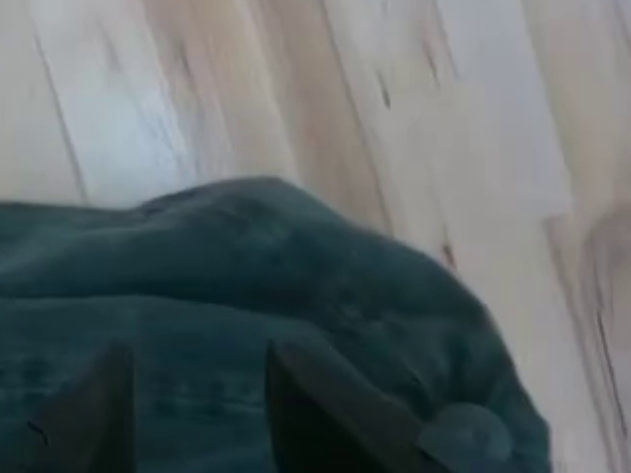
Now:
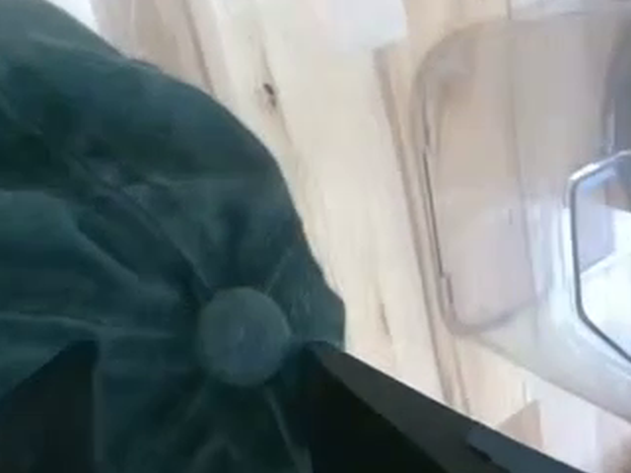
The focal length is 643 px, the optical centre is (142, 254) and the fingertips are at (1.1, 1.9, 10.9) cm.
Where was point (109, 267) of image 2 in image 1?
[357, 378]
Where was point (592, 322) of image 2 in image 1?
out of view
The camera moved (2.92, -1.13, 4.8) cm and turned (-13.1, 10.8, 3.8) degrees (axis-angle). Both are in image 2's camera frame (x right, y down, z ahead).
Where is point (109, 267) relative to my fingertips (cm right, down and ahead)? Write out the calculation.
In image 1: (357, 378)
Lens distortion: small
With the camera's turn undone = (357, 378) rotated by (13.1, -10.8, -3.8) degrees = (229, 217)
Disparity in x = 229 - 109 = 120 px
Pixels from centre = 229 - 142 = 87 px
Depth = (focal length × move right - pixels from centre × move ahead) / disparity = (643 × 2.92 - 87 × 4.8) / 120 = (1877.56 - 417.6) / 120 = 1459.96 / 120 = 12.2 cm
Right of the camera = (x - centre x) × depth / focal length = (109 - 142) × 12.2 / 643 = -0.6 cm
Down from the camera = (y - centre y) × depth / focal length = (267 - 254) × 12.2 / 643 = 0.2 cm
From the fingertips = (right, down, depth) - fingertips = (-0.6, 0.2, 12.2) - (1.1, 1.9, 10.9) = (-1.7, -1.7, 1.3) cm
Between the fingers? no
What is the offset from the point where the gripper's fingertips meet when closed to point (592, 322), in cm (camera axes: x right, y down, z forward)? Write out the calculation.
In image 1: out of view, so can't triangulate
Estimated depth ≈ 23.2 cm
Right of the camera ≈ 16.4 cm
Down from the camera ≈ 2.5 cm
From the fingertips = (right, down, depth) - fingertips = (16.4, 2.5, 23.2) - (1.1, 1.9, 10.9) = (15.3, 0.6, 12.3) cm
Between the fingers? no
